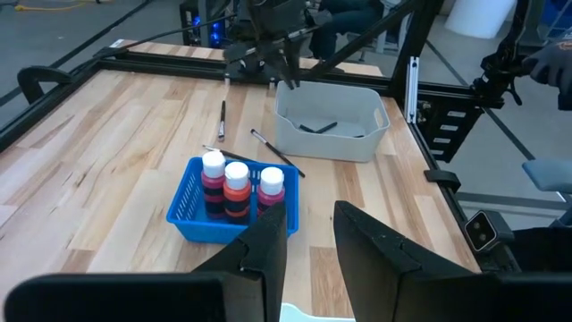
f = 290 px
Operator: How far away is the blue basket @ (201, 229) from the hand's fingertips?
Robot: 26.3 centimeters
